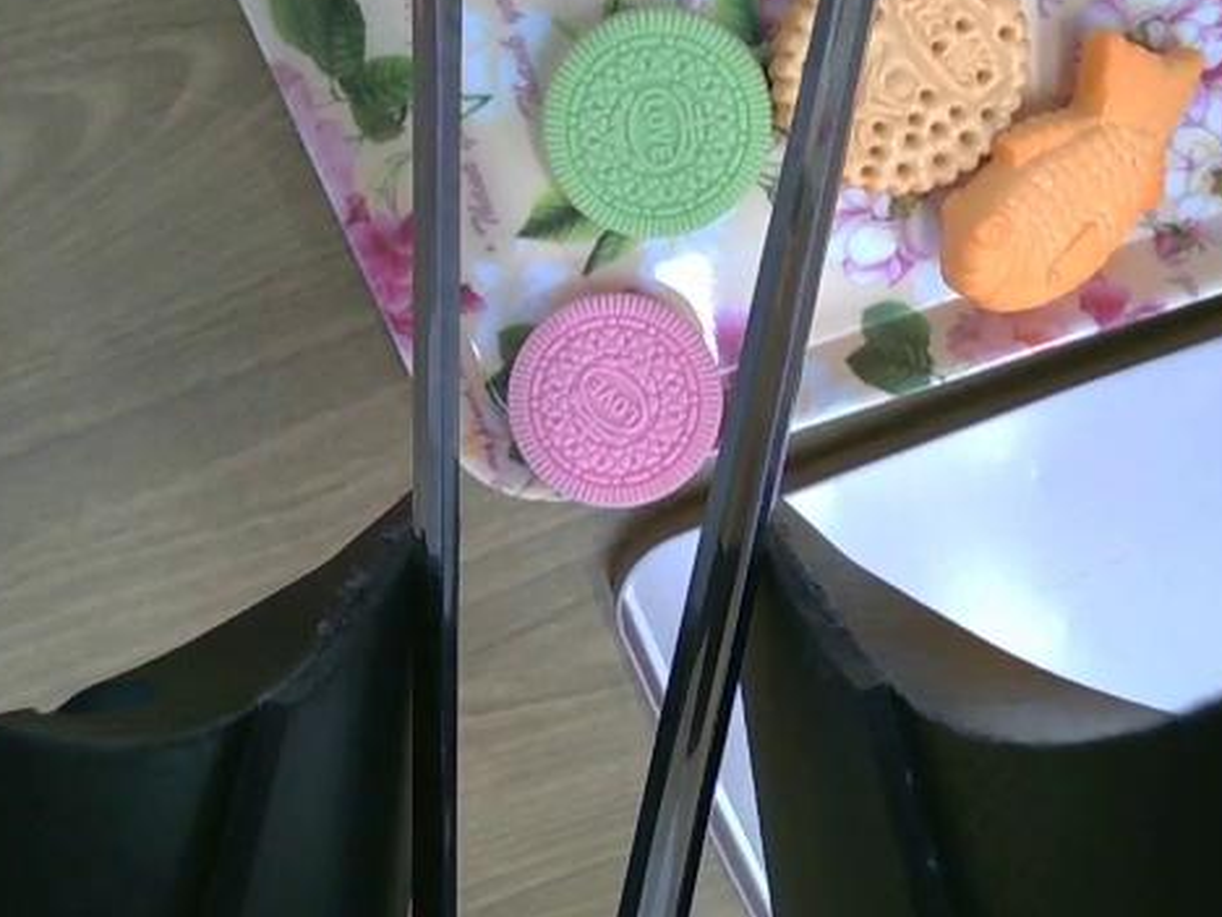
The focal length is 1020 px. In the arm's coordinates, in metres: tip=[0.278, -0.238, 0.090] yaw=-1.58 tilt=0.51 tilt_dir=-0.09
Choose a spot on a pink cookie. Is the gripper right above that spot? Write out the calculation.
Pink cookie: at (612, 390)
Where the gripper would land: (579, 354)
Gap right in the image: about 0.007 m
Gap up in the image: about -0.007 m
Image right, in the arm's axes = (cos(yaw), sin(yaw)) = (cos(-1.58), sin(-1.58)) = (-0.009, -1.000)
Image up, in the arm's axes = (-sin(yaw), cos(yaw)) = (1.000, -0.009)
Move = gap right * image right + gap up * image up = 0.007 * (-0.009, -1.000) + (-0.007) * (1.000, -0.009) = (-0.007, -0.007) m
Goal = tip + move = (0.278, -0.238) + (-0.007, -0.007) = (0.271, -0.245) m
Distance to move = sqrt((-0.007)^2 + (-0.007)^2) = 0.010 m
Lined up (within 0.02 m)? 0.010 < 0.02, so yes
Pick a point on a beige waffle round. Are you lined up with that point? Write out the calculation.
Beige waffle round: at (943, 77)
Where the gripper would land: (579, 354)
Gap right in the image: about 0.070 m
Gap up in the image: about 0.055 m
Image right, in the arm's axes = (cos(yaw), sin(yaw)) = (cos(-1.58), sin(-1.58)) = (-0.009, -1.000)
Image up, in the arm's axes = (-sin(yaw), cos(yaw)) = (1.000, -0.009)
Move = gap right * image right + gap up * image up = 0.070 * (-0.009, -1.000) + 0.055 * (1.000, -0.009) = (0.054, -0.070) m
Goal = tip + move = (0.278, -0.238) + (0.054, -0.070) = (0.332, -0.308) m
Distance to move = sqrt(0.054^2 + (-0.070)^2) = 0.088 m
Lined up (within 0.02 m)? 0.088 >= 0.02, so no
